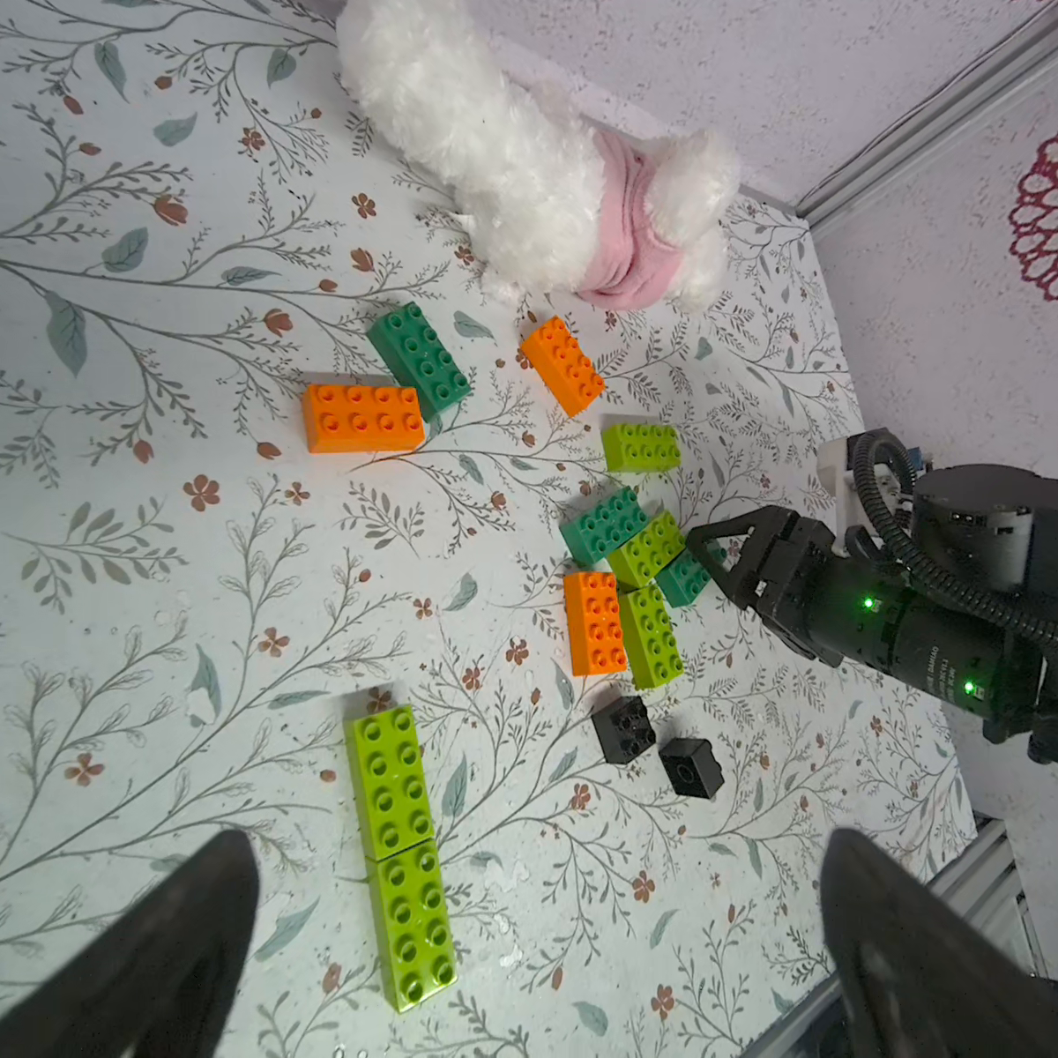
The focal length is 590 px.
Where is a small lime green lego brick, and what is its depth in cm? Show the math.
Position in the image: (386, 755)
Edge pixels: (354, 789), (424, 778)
Size in the image = √((424 − 354)² + (789 − 778)²) = 71 px
True size ≈ 3.4 cm
Depth = focal length × true size ÷ size in the image = 590 × 3.4 ÷ 71 = 28.3 cm
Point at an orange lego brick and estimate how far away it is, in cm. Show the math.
Position in the image: (356, 416)
Edge pixels: (305, 419), (421, 416)
Size in the image = √((421 − 305)² + (419 − 416)²) = 116 px
True size ≈ 6.4 cm
Depth = focal length × true size ÷ size in the image = 590 × 6.4 ÷ 116 = 32.6 cm
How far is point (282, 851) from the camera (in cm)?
28.6
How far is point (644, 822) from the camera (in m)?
0.404
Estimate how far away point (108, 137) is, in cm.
31.8
